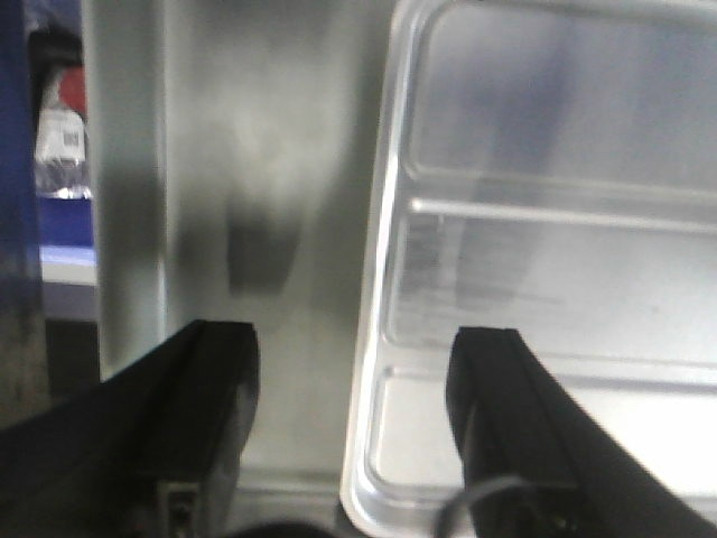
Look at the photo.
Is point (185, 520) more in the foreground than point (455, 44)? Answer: yes
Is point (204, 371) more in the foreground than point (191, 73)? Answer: yes
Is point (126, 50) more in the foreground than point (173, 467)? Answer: no
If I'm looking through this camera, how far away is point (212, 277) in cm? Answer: Close to 15.0cm.
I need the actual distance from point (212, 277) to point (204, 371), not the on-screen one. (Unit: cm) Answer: 5.5cm or so.
